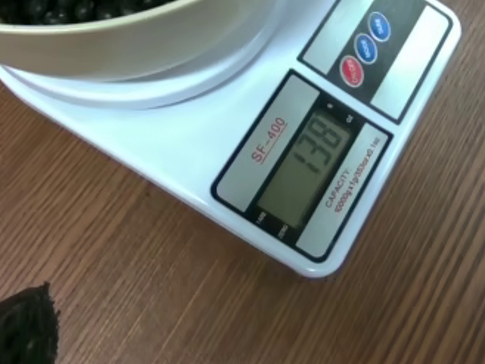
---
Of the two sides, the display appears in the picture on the right.
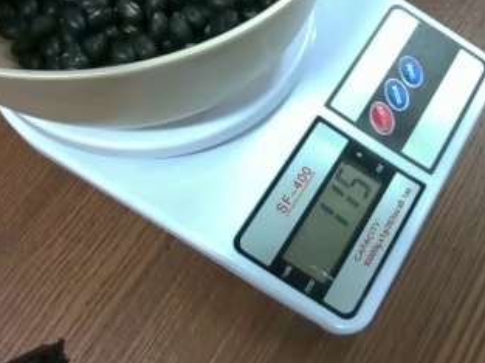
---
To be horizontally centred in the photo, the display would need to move left.
